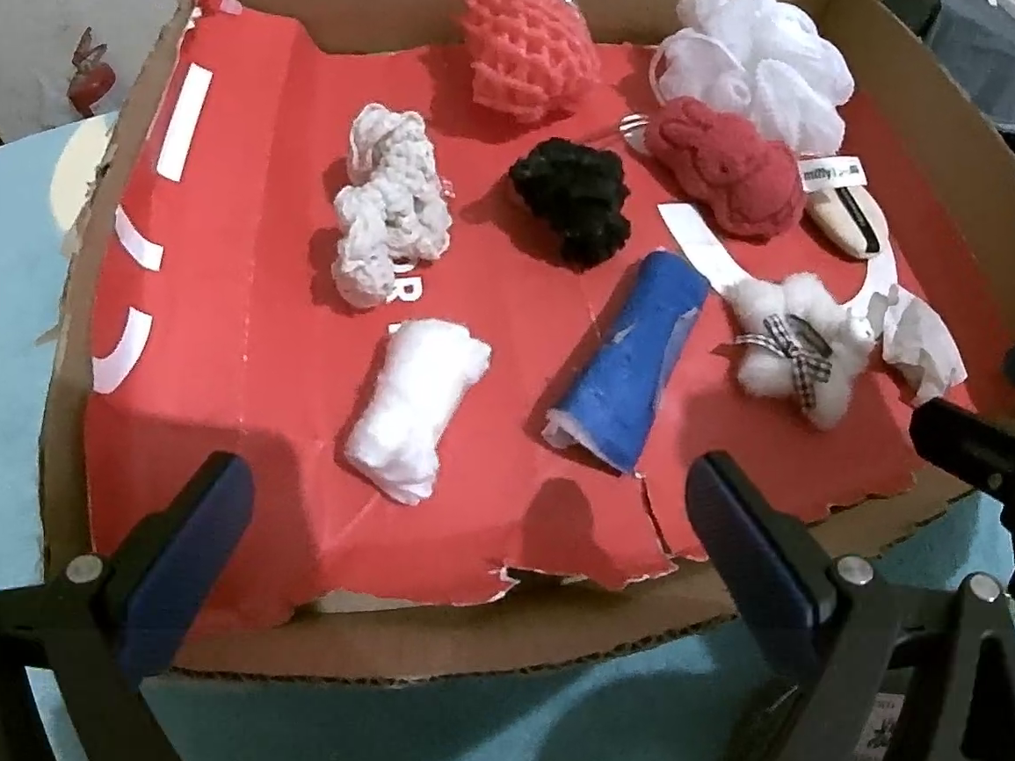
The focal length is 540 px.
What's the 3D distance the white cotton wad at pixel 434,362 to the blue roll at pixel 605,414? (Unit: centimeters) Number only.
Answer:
4.9
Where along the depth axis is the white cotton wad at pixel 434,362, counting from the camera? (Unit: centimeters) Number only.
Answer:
14.5
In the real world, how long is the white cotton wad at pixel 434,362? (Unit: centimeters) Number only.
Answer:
4.9
